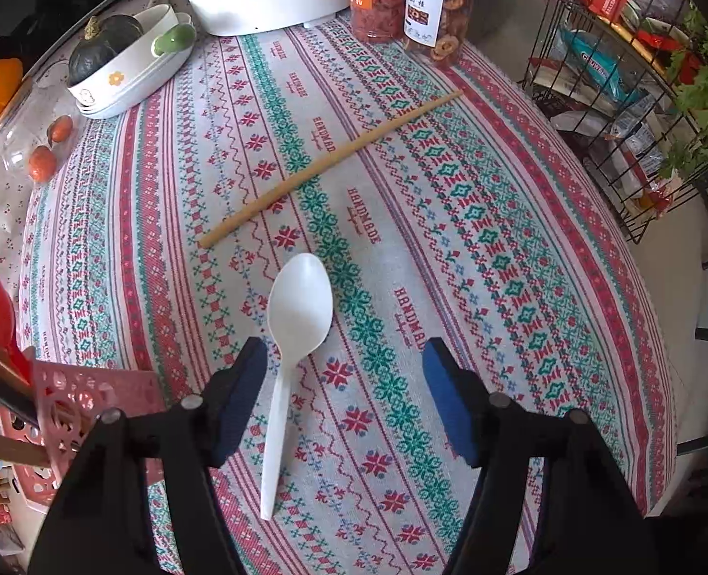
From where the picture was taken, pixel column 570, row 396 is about 5.6 inches away.
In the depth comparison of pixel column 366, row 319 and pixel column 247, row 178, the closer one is pixel column 366, row 319.
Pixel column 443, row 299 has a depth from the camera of 6.4 inches.
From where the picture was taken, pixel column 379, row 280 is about 6.6 inches away.
